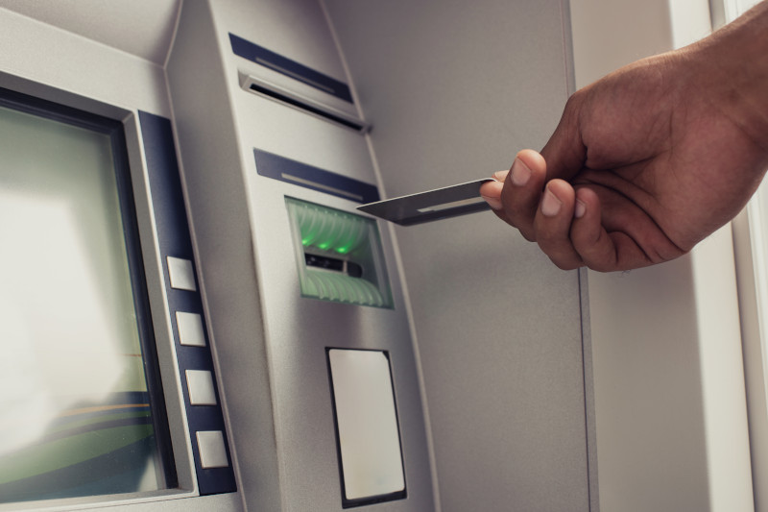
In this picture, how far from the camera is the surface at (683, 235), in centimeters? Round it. 49 centimeters.
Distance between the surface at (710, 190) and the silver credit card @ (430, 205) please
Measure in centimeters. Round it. 15 centimeters.
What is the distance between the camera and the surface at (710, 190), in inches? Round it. 19 inches.
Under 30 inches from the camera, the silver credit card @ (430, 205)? Yep.
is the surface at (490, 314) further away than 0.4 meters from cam Yep.
